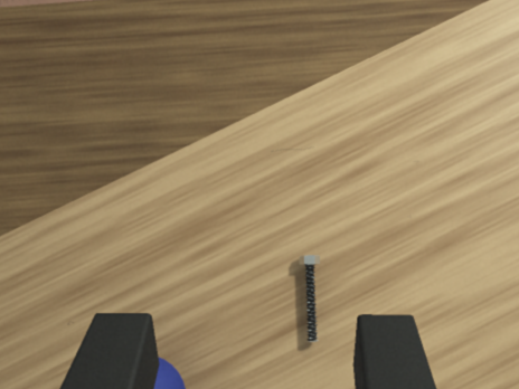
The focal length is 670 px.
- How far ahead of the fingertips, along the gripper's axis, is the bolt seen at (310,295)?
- ~17.4 cm
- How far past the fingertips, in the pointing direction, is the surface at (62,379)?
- ~15.2 cm
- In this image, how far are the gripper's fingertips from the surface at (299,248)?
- ~23.9 cm
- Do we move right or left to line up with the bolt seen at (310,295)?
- right
